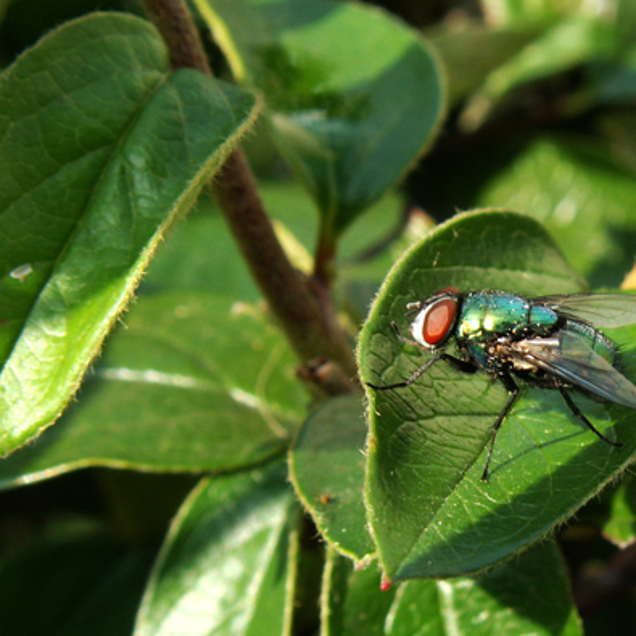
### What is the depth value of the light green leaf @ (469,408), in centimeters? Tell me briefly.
The z-distance from the camera to the light green leaf @ (469,408) is 5.1 centimeters.

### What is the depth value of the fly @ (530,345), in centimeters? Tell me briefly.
The z-distance from the camera to the fly @ (530,345) is 5.7 centimeters.

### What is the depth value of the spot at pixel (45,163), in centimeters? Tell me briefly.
The z-distance from the camera to the spot at pixel (45,163) is 4.9 centimeters.

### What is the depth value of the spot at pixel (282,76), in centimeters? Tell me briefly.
The z-distance from the camera to the spot at pixel (282,76) is 6.4 centimeters.

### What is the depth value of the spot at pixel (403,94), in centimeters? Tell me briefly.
The z-distance from the camera to the spot at pixel (403,94) is 6.5 centimeters.

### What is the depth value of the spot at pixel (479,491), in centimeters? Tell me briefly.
The z-distance from the camera to the spot at pixel (479,491) is 4.7 centimeters.

